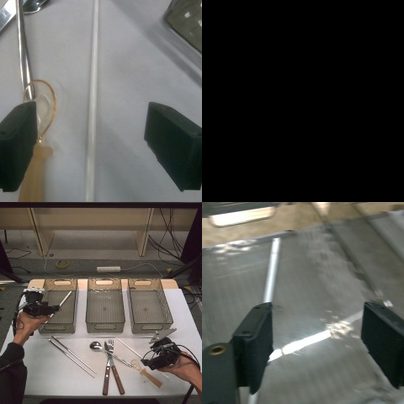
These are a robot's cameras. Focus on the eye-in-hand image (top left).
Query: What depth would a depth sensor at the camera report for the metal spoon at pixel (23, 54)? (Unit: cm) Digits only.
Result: 15.8
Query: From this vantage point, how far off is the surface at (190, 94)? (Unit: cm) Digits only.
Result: 16.6
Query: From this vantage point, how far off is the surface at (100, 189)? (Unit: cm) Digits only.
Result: 14.0
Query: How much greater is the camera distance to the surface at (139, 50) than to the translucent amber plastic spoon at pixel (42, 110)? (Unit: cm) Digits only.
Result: 2.4
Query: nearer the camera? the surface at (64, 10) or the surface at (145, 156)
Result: surface at (145, 156)
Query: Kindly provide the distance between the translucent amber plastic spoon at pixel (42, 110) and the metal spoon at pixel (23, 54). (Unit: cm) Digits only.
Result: 5.6
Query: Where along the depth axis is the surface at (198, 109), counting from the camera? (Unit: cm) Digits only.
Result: 16.4
